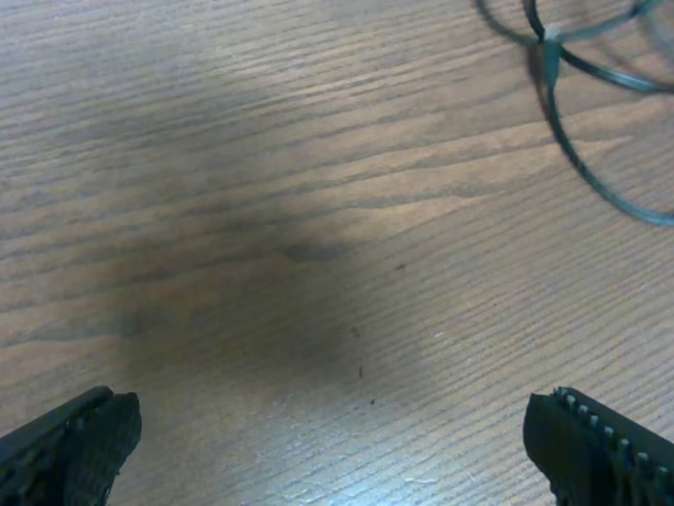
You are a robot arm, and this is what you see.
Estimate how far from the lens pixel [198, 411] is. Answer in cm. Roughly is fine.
19 cm
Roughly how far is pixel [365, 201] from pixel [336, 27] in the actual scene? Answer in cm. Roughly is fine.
11 cm
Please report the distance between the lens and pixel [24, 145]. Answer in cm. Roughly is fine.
22 cm
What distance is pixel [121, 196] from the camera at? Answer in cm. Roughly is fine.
21 cm
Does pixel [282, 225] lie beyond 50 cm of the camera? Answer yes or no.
no
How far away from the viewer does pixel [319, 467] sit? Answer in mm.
186 mm
